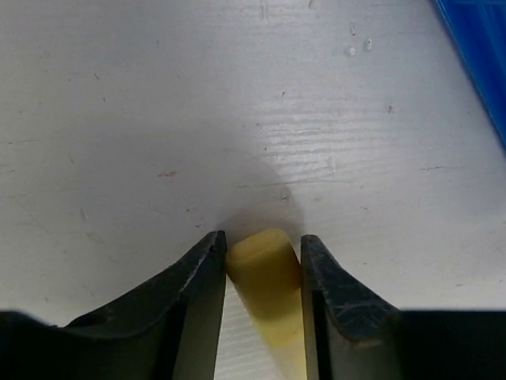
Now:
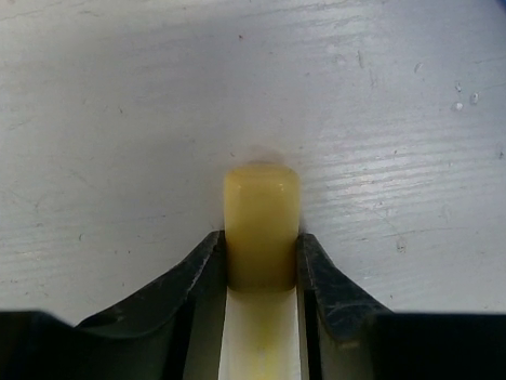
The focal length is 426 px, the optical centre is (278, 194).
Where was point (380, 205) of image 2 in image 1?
[264, 150]
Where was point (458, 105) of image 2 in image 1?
[352, 50]
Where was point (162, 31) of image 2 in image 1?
out of view
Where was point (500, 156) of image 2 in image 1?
[388, 110]
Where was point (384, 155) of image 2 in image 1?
[271, 96]
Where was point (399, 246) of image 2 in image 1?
[282, 196]
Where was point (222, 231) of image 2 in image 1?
on the gripper
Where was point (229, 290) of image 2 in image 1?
moved
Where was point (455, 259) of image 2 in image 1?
[339, 213]
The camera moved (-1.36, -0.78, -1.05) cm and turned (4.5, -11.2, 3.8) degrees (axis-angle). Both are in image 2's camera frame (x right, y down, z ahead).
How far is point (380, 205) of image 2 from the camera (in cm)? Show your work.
Match in image 1: (264, 150)
Lens distortion: small
With the camera's turn undone = (264, 150) rotated by (-4.5, 11.2, -3.8) degrees = (346, 182)
Disparity in x = 346 - 380 = -34 px
Pixels from centre = 346 - 278 = 68 px
Depth = (focal length * move right - pixels from centre * move ahead) / disparity = (426 * (-1.36) - 68 * (-1.05)) / (-34) = (-579.36 - (-71.4)) / (-34) = -507.96 / (-34) = 14.9 cm
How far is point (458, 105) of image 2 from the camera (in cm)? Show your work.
Match in image 1: (352, 50)
Lens distortion: small
With the camera's turn undone = (352, 50) rotated by (-4.5, 11.2, -3.8) degrees = (430, 73)
Disparity in y = 73 - 105 = -32 px
Pixels from centre = 73 - 194 = -121 px
Depth = (focal length * move down - pixels from centre * move ahead) / disparity = (426 * (-0.78) - (-121) * (-1.05)) / (-32) = (-332.28 - 127.05) / (-32) = -459.33 / (-32) = 14.4 cm
